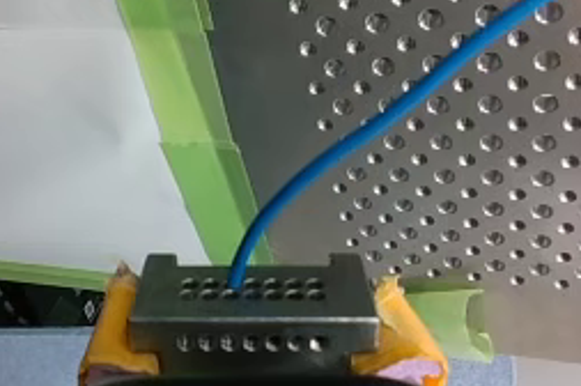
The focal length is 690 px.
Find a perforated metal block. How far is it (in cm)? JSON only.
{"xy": [285, 327], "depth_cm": 11.4}
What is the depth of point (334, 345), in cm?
11.5
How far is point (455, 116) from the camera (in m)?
0.288
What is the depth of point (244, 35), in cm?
29.3
